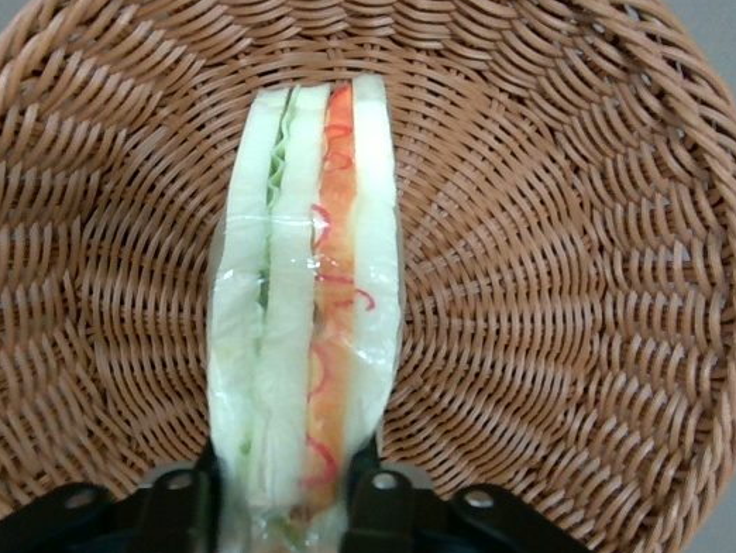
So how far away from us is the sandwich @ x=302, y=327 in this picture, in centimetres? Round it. about 14cm
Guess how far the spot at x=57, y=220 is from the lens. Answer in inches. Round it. about 8in
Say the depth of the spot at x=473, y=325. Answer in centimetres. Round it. about 23cm
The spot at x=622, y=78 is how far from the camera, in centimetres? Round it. about 18cm
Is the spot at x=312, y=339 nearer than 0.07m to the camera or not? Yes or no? no
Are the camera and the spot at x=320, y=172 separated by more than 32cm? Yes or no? no
